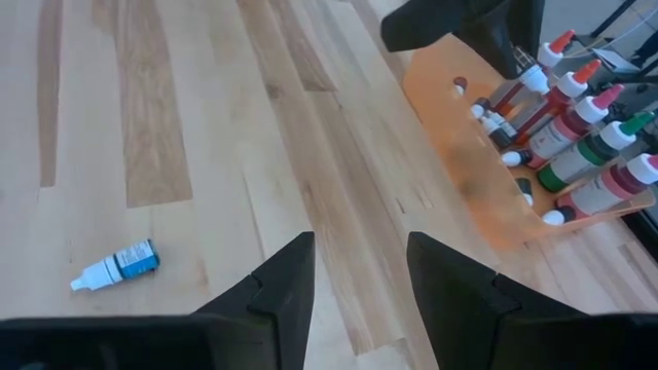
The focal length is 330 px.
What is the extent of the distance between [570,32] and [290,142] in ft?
1.112

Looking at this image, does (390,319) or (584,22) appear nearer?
(390,319)

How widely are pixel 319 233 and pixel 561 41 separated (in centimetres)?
35.5

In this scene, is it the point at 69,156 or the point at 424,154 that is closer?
the point at 69,156

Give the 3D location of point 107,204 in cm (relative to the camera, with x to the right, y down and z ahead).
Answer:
(-16.2, 1.2, 24.2)

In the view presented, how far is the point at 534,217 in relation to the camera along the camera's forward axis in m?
0.276

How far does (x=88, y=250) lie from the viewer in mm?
223

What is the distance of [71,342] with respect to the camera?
36 millimetres

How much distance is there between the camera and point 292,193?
294 millimetres

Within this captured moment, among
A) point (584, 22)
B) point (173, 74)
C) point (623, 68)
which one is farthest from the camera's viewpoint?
point (584, 22)

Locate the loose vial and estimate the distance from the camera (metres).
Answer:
(114, 268), 0.207 metres

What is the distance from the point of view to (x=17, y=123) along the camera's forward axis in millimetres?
253

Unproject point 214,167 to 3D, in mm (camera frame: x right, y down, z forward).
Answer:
(-99, -17, 284)

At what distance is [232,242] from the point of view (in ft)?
0.837

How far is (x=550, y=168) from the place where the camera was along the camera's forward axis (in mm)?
393

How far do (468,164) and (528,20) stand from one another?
0.440 ft

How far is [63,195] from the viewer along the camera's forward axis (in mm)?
236

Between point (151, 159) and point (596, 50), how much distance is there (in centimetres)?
345.1
